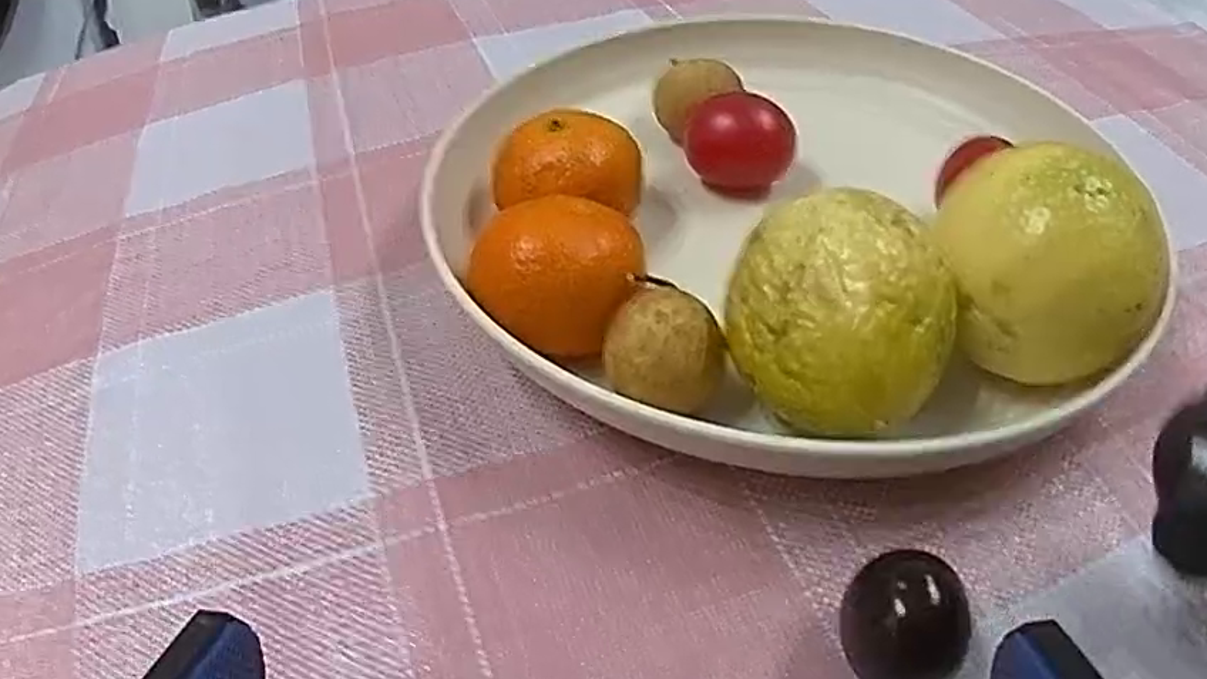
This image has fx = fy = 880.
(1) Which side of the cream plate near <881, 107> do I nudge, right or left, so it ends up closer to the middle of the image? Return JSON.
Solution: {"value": "right"}
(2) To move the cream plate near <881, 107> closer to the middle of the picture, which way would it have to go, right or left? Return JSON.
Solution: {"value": "left"}
